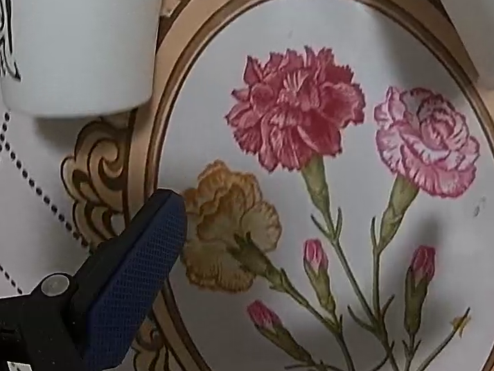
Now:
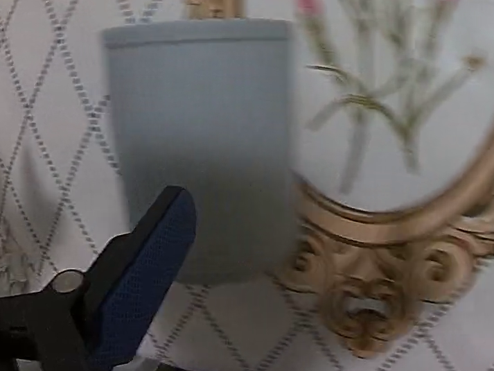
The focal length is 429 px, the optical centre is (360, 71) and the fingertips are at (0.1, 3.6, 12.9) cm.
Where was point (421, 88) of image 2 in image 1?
[409, 359]
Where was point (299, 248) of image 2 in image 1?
out of view
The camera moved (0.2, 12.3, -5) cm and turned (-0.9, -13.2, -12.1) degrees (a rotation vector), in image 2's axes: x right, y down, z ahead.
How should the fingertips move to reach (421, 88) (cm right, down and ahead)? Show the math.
In image 1: (409, 359)
Lens distortion: too large to triangulate
Depth by eye ≈ 20.5 cm
Right of the camera = (x − centre x) × depth / focal length = (421 − 360) × 20.5 / 429 = 2.9 cm
Down from the camera = (y − centre y) × depth / focal length = (88 − 71) × 20.5 / 429 = 0.8 cm
From the fingertips = (right, down, depth) − fingertips = (2.9, 0.8, 20.5) − (0.1, 3.6, 12.9) = (2.8, -2.8, 7.6) cm
Between the fingers? no
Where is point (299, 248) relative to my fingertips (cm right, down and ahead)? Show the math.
In image 1: out of view, so can't triangulate
Depth by eye ≈ 21.4 cm
Right of the camera ≈ -3.2 cm
Down from the camera ≈ 9.5 cm
From the fingertips = (right, down, depth) − fingertips = (-3.2, 9.5, 21.4) − (0.1, 3.6, 12.9) = (-3.3, 5.9, 8.5) cm
Between the fingers? no
